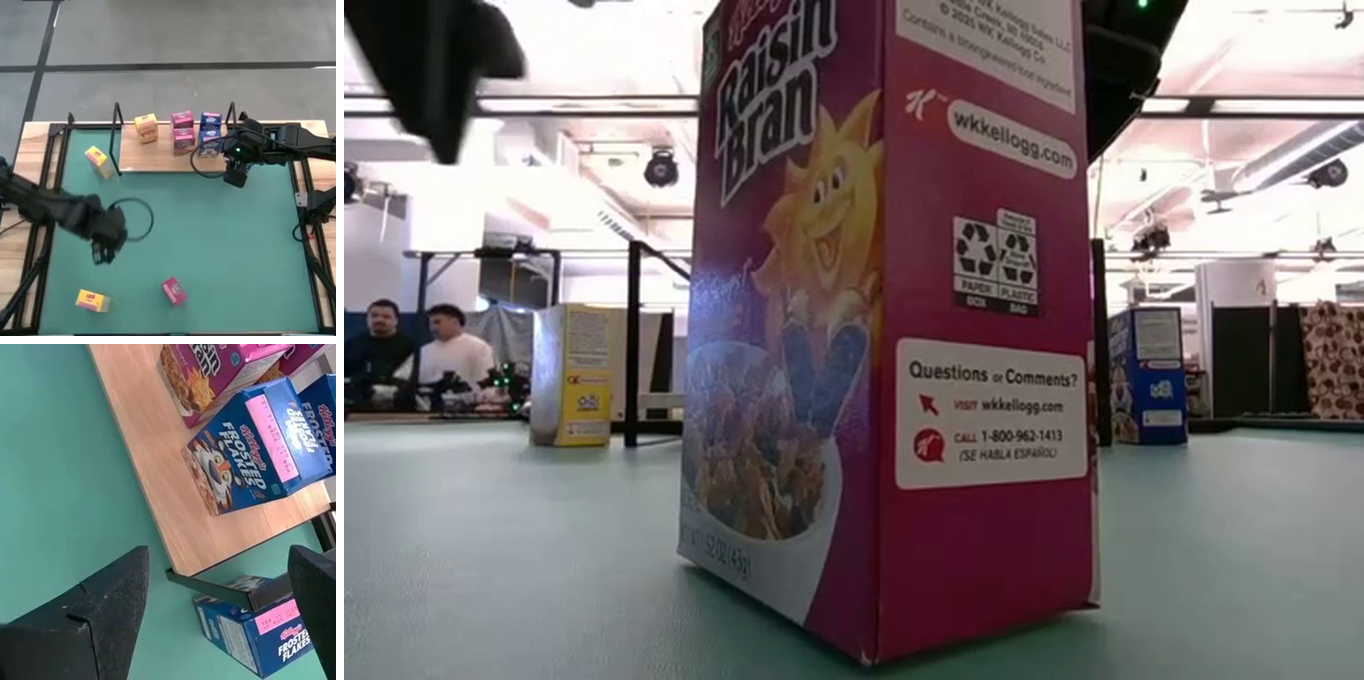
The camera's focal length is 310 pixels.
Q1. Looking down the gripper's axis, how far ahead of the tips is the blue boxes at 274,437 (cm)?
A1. 10.2 centimeters.

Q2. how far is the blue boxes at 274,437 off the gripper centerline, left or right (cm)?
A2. 3.6 centimeters right.

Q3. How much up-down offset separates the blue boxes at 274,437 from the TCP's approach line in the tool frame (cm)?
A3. 3.3 centimeters up.

